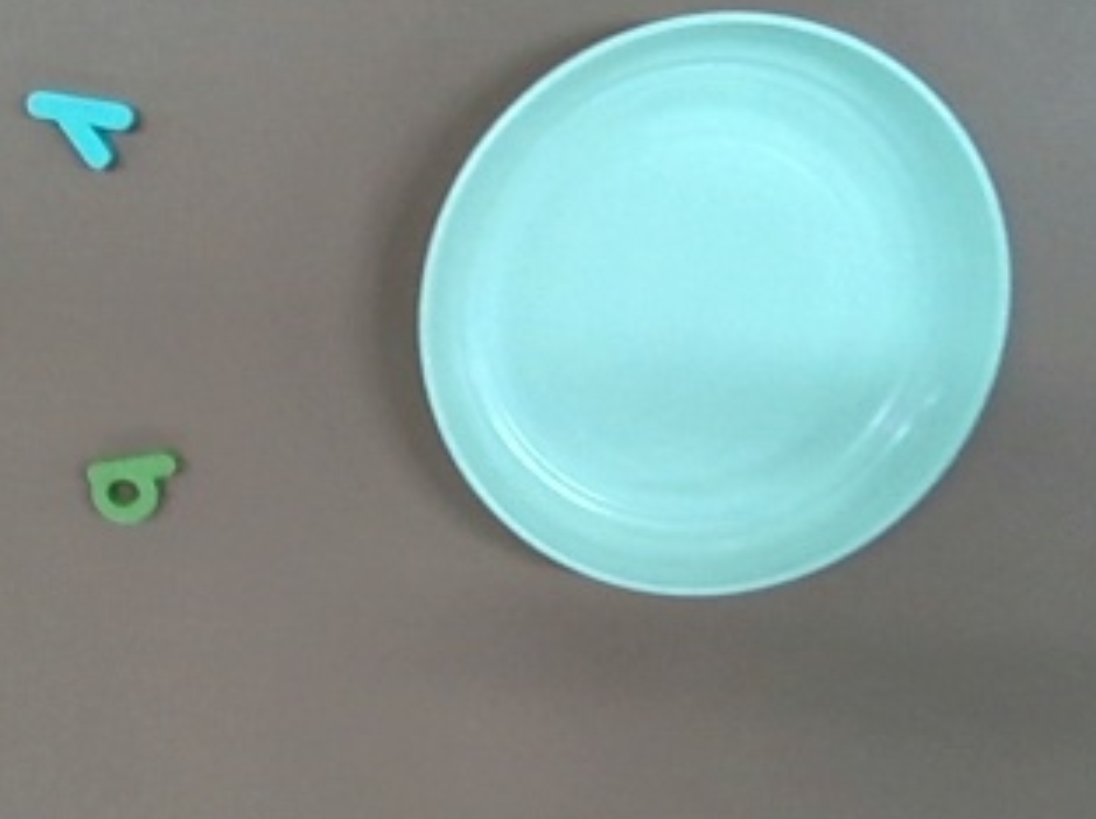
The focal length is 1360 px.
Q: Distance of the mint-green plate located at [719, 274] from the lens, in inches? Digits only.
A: 18.6
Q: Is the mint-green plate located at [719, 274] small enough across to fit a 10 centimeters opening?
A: no
